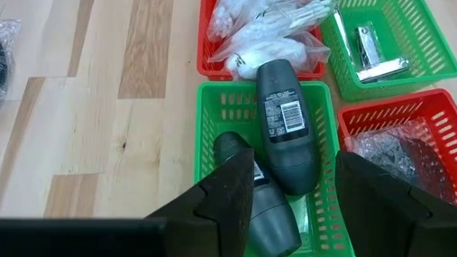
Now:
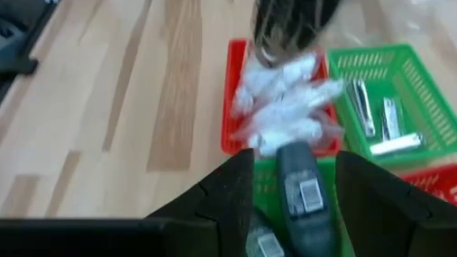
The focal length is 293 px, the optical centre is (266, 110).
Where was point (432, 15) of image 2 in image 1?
out of view
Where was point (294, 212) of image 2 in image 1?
[274, 133]
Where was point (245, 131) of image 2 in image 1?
[223, 52]
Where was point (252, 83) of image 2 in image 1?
[231, 0]
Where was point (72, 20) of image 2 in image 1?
out of view
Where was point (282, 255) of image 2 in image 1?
[262, 176]
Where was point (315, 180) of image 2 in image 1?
[296, 102]
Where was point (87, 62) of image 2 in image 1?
out of view
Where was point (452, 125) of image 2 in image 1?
[442, 52]
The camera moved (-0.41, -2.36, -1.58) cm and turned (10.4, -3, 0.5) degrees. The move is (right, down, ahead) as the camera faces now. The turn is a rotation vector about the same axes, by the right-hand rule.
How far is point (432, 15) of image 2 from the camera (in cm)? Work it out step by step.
Match in image 1: out of view, so can't triangulate
Depth: about 50.2 cm
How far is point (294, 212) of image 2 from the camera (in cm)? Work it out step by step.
Match in image 1: (274, 133)
Lens distortion: small
Corrected for the turn = (274, 133) rotated by (-10.4, 3, -0.5) degrees = (290, 188)
Parallax in y = 188 - 212 = -24 px
Pixels from centre = 188 - 110 = 78 px
Depth = (focal length * move down - pixels from centre * move ahead) / parallax = (293 * (-2.36) - 78 * (-1.58)) / (-24) = (-691.48 - (-123.24)) / (-24) = -568.24 / (-24) = 23.7 cm
